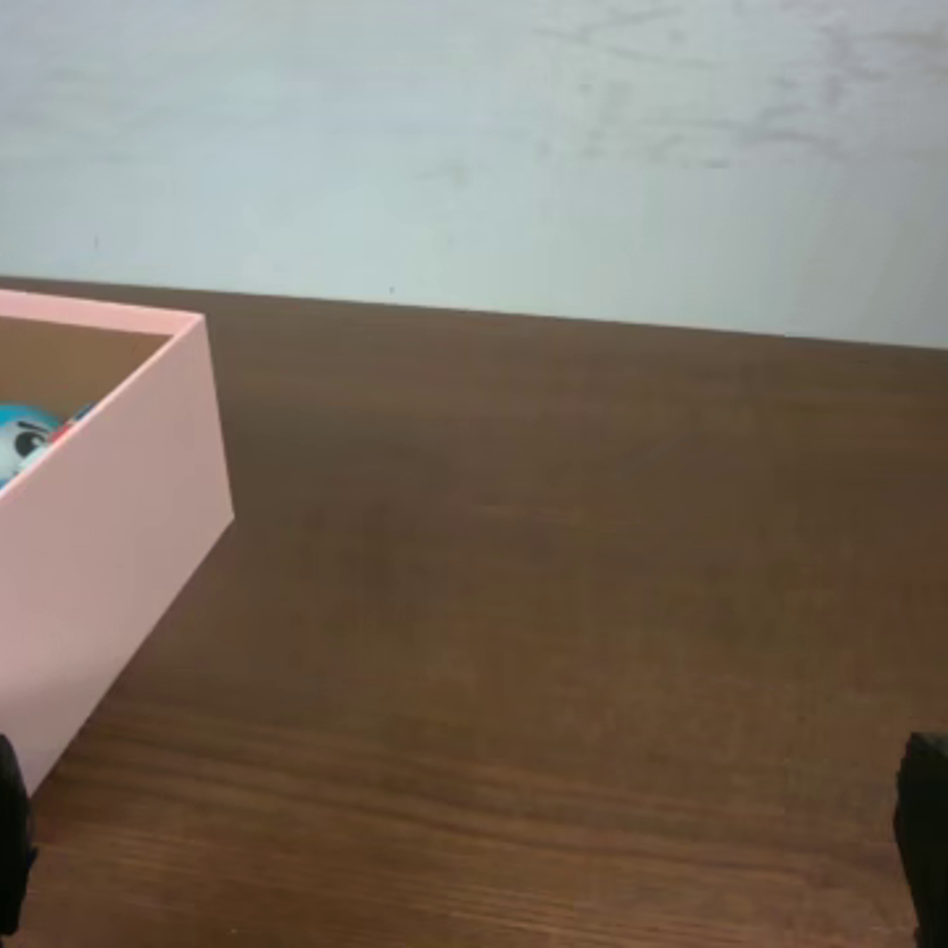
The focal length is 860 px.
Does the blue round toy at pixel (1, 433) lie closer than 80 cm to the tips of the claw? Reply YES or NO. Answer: YES
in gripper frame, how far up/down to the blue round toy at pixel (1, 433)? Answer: down by 6.1 cm
